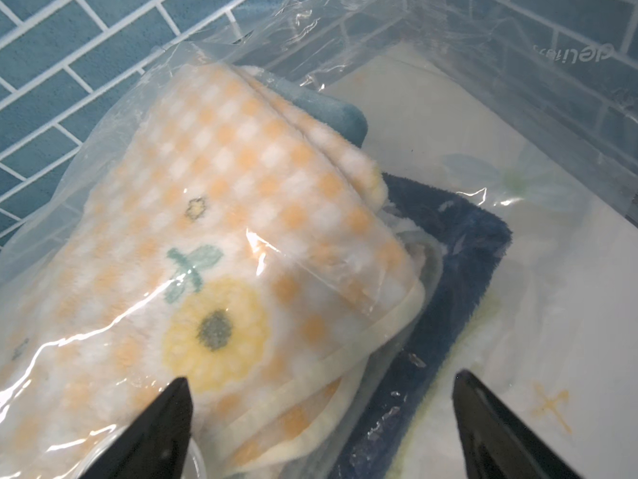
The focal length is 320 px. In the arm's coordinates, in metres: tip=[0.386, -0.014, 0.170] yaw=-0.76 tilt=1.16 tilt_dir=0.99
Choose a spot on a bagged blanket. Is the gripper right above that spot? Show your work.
Bagged blanket: at (224, 203)
Where the gripper would land: (403, 431)
Gap right in the picture ~ -0.057 m
Gap up in the picture ~ 0.086 m
Picture right, in the arm's axes = (cos(yaw), sin(yaw)) = (cos(-0.76), sin(-0.76)) = (0.725, -0.689)
Picture up, in the arm's axes = (-sin(yaw), cos(yaw)) = (0.689, 0.725)
Move = gap right * picture right + gap up * picture up = -0.057 * (0.725, -0.689) + 0.086 * (0.689, 0.725) = (0.018, 0.102) m
New position = tip + move = (0.386, -0.014) + (0.018, 0.102) = (0.404, 0.088) m
Distance to move = sqrt(0.018**2 + 0.102**2) = 0.104 m
Lined up (within 0.02 m)? 0.104 >= 0.02, so no
